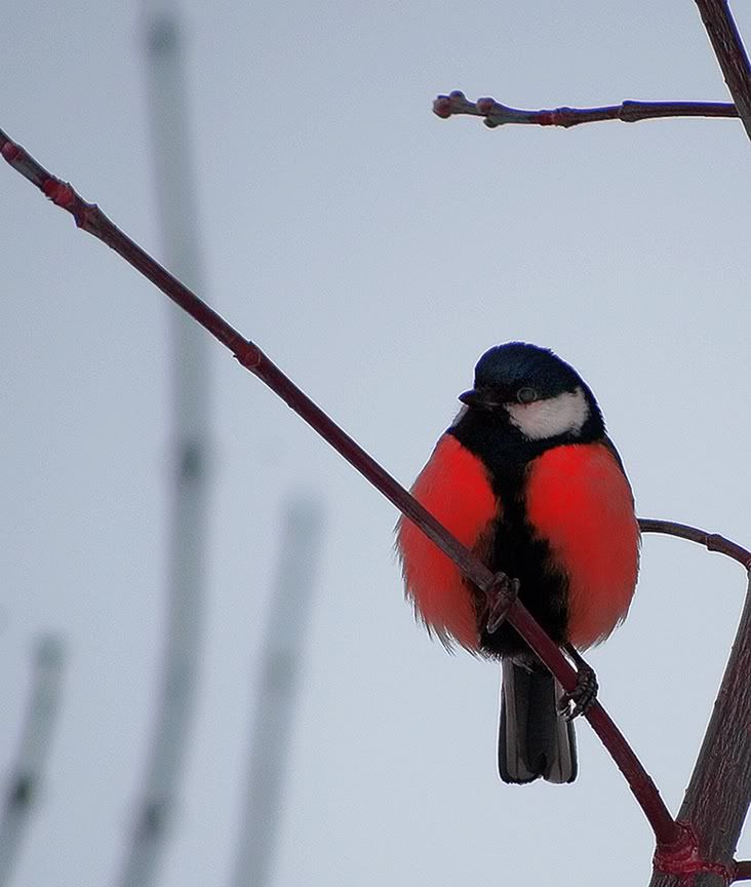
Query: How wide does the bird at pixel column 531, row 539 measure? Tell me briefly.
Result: Approximately 7.8 cm.
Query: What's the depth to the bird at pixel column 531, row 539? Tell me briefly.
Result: Looks like 61.4 cm.
